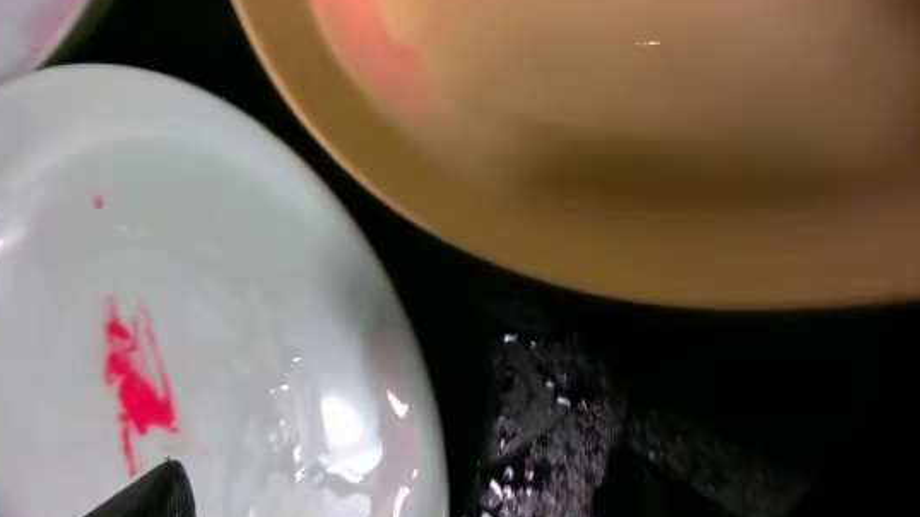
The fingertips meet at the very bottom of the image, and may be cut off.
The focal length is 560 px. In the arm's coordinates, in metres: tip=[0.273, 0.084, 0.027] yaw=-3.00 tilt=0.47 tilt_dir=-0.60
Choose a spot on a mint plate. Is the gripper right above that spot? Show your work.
Mint plate: pixel (165, 348)
Going straight down, the gripper lands at: (429, 438)
Error right in the image ≈ -0.076 m
Error up in the image ≈ 0.014 m
Image right, in the arm's axes = (cos(yaw), sin(yaw)) = (cos(-3.00), sin(-3.00)) = (-0.990, -0.141)
Image up, in the arm's axes = (-sin(yaw), cos(yaw)) = (0.141, -0.990)
Move = error right × image right + error up × image up = -0.076 × (-0.990, -0.141) + 0.014 × (0.141, -0.990) = (0.077, -0.003) m
Goal = tip + move = (0.273, 0.084) + (0.077, -0.003) = (0.350, 0.081) m
Distance to move = √(0.077² + (-0.003)²) = 0.077 m
Lined up (within 0.02 m)? 0.077 ≥ 0.02, so no
